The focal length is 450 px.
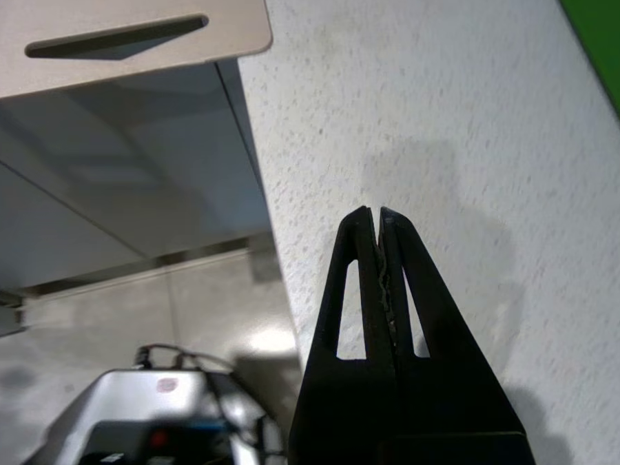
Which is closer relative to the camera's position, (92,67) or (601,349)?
(601,349)

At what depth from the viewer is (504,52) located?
38.2cm

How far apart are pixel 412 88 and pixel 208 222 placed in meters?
0.670

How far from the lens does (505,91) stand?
368 mm

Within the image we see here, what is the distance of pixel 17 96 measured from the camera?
381 mm

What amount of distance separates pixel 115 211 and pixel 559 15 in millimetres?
744

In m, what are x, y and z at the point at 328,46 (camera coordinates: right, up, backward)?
(0.016, 0.164, -0.391)

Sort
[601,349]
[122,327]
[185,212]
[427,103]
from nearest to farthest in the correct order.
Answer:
[601,349] → [427,103] → [185,212] → [122,327]

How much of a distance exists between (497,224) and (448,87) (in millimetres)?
126

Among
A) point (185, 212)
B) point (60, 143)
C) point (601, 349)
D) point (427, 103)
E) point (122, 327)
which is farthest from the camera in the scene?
point (122, 327)

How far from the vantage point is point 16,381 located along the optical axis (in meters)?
1.107

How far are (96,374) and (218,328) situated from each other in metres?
0.314

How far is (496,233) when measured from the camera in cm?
32.9

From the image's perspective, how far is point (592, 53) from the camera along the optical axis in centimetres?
37.0

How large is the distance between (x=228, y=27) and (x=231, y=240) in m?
0.830

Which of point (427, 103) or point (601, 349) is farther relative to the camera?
point (427, 103)

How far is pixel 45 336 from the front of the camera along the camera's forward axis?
1.139m

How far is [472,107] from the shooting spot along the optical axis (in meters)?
0.365

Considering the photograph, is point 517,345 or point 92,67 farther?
point 92,67

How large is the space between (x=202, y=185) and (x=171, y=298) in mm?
463

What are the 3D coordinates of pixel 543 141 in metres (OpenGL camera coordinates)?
(0.190, 0.074, -0.351)

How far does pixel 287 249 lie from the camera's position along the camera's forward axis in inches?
13.13

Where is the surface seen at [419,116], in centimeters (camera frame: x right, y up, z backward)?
(9.0, 9.6, -36.3)
